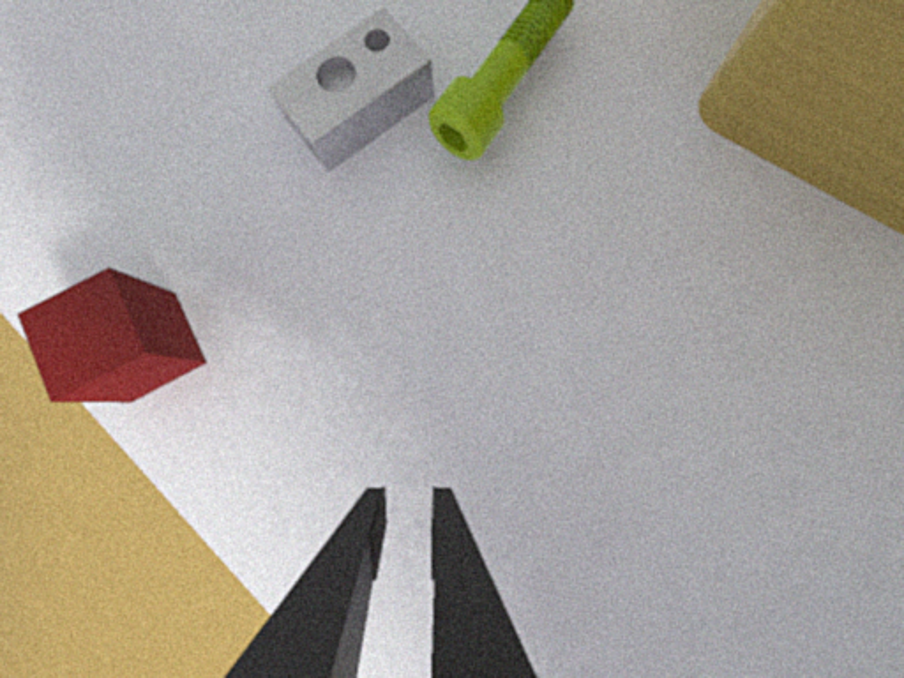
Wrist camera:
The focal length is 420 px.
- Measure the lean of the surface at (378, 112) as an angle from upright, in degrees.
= 0
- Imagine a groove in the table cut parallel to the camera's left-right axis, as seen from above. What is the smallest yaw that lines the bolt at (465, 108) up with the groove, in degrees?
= 56
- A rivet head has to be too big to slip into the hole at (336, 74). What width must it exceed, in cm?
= 1.9
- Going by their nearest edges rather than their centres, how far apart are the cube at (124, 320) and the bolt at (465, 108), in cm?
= 14.5
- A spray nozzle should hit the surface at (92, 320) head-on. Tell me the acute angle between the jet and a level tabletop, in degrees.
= 90
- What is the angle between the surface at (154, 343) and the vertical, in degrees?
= 0
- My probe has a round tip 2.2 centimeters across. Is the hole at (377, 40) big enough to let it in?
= no
